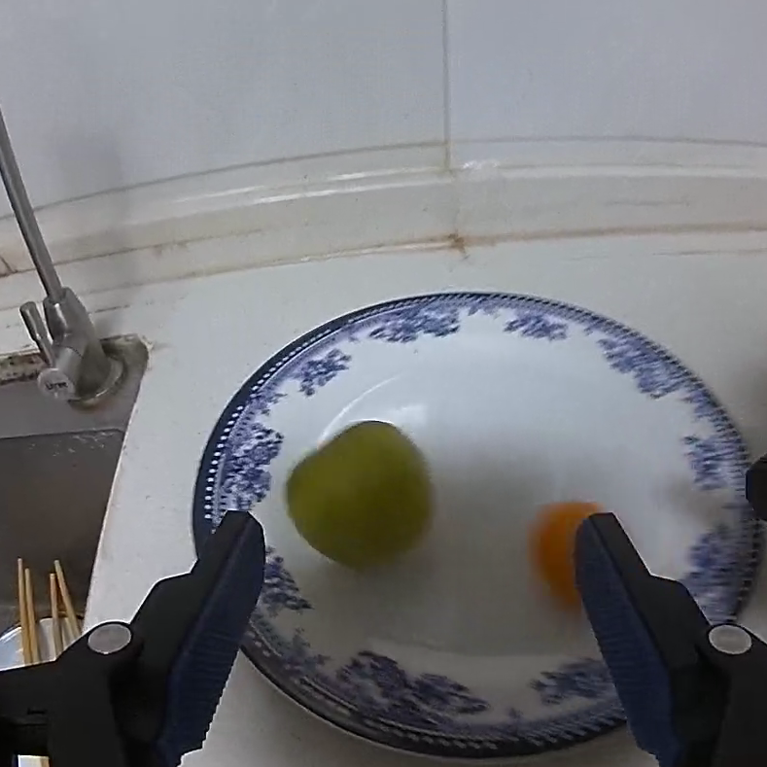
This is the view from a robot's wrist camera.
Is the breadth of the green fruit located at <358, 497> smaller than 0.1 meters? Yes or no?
Yes
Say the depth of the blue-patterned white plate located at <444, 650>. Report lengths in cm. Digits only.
17.6
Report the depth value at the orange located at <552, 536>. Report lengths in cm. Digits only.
18.2
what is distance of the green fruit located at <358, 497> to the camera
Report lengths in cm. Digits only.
18.1
